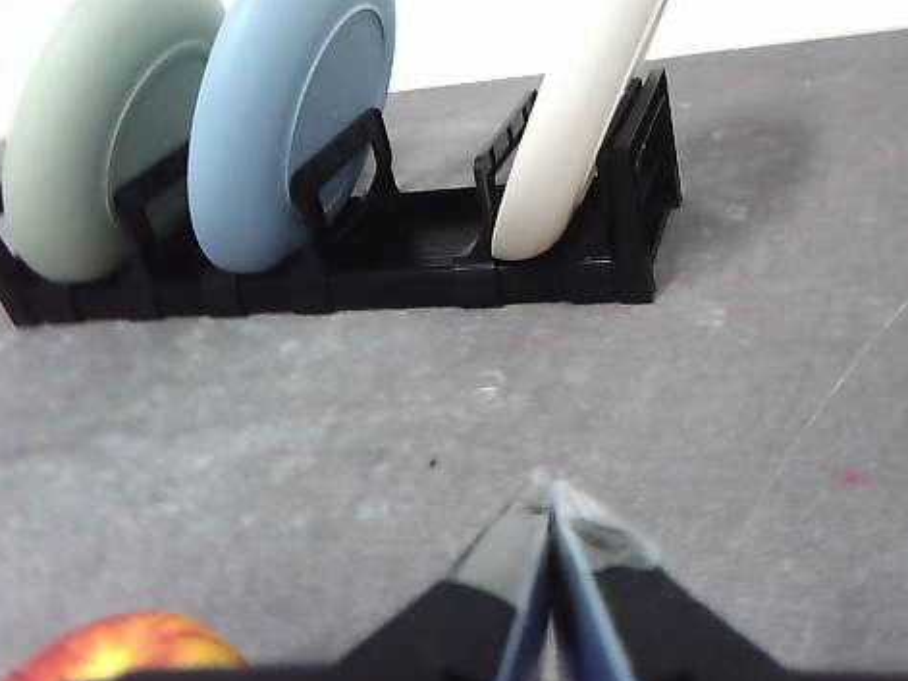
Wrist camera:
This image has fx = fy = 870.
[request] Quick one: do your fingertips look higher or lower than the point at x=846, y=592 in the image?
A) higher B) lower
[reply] A) higher
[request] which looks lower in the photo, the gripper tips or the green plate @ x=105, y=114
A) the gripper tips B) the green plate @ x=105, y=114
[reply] A) the gripper tips
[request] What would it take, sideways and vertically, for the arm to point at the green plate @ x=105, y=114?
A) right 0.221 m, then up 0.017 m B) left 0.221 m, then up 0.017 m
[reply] B) left 0.221 m, then up 0.017 m
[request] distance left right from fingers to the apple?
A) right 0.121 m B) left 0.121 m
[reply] B) left 0.121 m
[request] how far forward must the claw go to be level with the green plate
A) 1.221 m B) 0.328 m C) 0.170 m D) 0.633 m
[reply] B) 0.328 m
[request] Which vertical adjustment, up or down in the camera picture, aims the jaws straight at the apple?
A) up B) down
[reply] B) down
